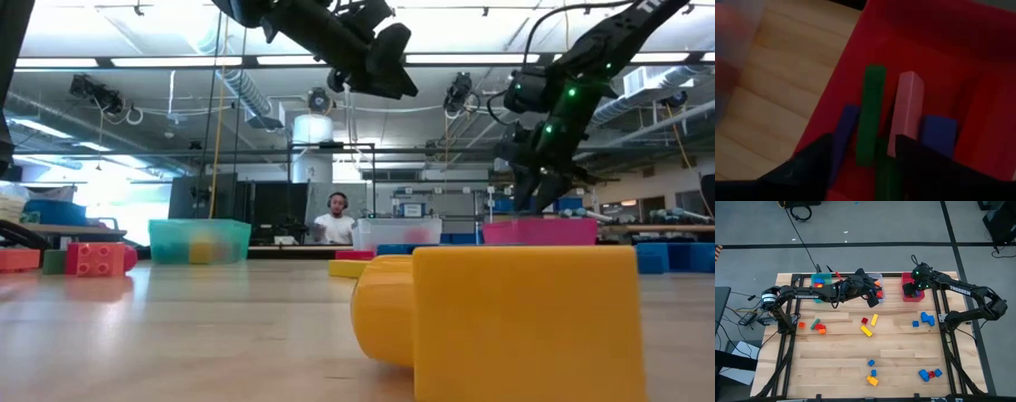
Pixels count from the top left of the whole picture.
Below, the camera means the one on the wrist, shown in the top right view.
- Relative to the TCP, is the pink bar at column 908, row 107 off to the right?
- Yes
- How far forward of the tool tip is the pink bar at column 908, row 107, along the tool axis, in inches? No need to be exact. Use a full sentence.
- Depth-wise, along the approach, the pink bar at column 908, row 107 lies in front of the fingers by 2 inches.
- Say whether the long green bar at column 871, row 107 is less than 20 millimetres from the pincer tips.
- No
